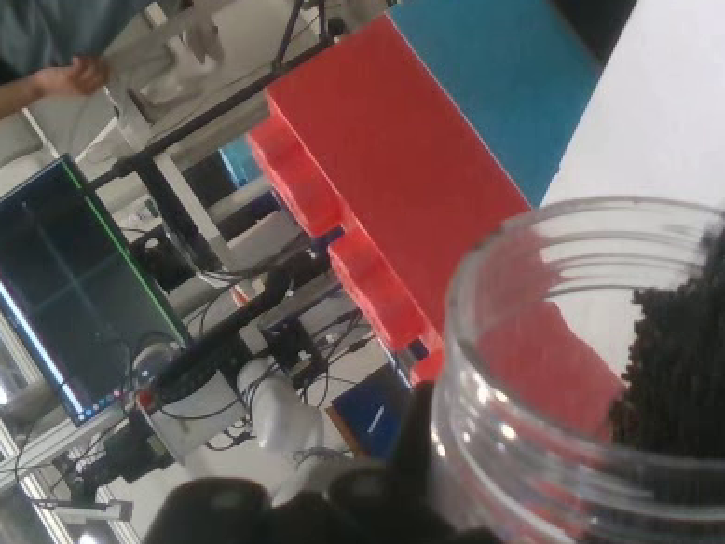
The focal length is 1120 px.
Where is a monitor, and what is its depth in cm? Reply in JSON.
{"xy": [58, 271], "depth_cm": 232.8}
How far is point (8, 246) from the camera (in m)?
2.316
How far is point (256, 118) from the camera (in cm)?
271.1
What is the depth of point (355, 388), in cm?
377.4
